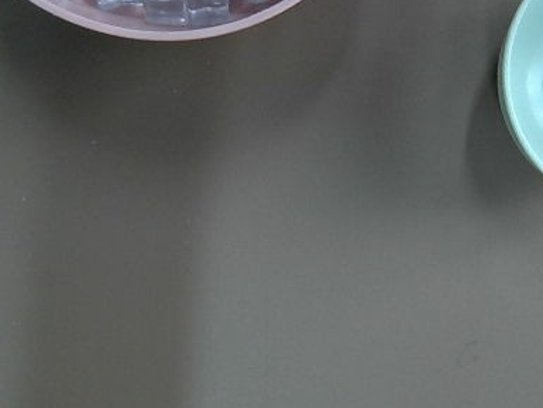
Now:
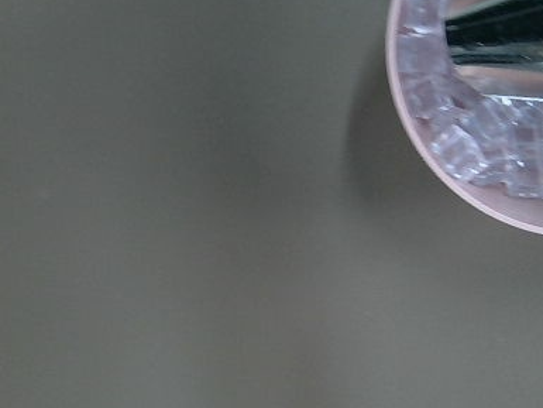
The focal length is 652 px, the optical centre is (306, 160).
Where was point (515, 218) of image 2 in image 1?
[108, 23]
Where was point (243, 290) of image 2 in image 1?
out of view
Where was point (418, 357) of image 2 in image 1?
[94, 247]
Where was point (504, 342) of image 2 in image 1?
[198, 221]
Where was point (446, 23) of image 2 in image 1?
out of view
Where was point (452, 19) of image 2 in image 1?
out of view
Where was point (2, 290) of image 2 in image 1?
out of view
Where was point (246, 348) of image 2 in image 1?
out of view
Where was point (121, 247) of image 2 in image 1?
out of view
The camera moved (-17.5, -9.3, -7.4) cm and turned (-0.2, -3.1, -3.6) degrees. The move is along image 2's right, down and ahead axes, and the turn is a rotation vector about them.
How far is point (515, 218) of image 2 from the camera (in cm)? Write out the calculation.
Match in image 1: (108, 23)
Lens distortion: small
With the camera's turn undone = (108, 23) rotated by (0.2, 3.1, 3.6) degrees = (155, 12)
Shift in x = 155 − 515 = -360 px
Pixels from centre = 155 − 306 = -151 px
Depth = (focal length × move right − pixels from centre × move ahead) / shift = (652 × (-17.5) − (-151) × (-7.4)) / (-360) = (-11410 − 1117.4) / (-360) = -12527.4 / (-360) = 34.8 cm
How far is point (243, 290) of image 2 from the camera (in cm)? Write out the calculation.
Match in image 1: out of view, so can't triangulate
Estimated depth ≈ 43.9 cm
